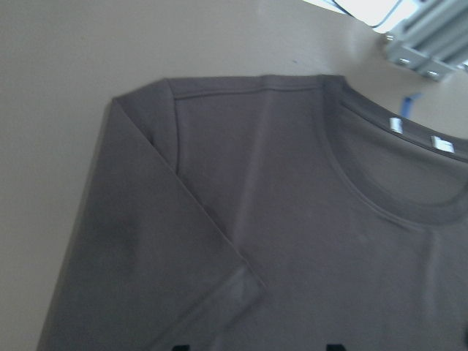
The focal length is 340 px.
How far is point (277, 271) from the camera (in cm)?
25.0
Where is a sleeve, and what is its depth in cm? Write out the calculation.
Pixel: (153, 279)
Edge pixels: (80, 225), (258, 278)
Size in pixels = √((258 − 80)² + (278 − 225)²) = 186 px
True size ≈ 12.7 cm
Depth = focal length × true size ÷ size in pixels = 340 × 12.7 ÷ 186 = 23.2 cm
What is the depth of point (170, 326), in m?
0.221
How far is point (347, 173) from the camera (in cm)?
28.7
